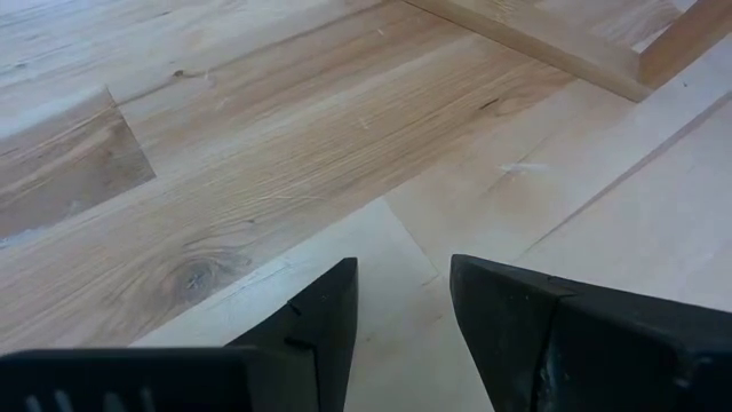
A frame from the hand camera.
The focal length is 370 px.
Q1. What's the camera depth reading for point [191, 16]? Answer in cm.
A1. 14.9

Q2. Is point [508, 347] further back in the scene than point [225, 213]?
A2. No.

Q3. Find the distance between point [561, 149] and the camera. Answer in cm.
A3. 15.0

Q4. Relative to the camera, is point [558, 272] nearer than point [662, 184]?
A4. Yes.

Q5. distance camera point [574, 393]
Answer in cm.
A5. 5.1

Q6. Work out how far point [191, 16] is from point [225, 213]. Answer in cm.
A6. 8.9

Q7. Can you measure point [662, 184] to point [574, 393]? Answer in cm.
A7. 14.1

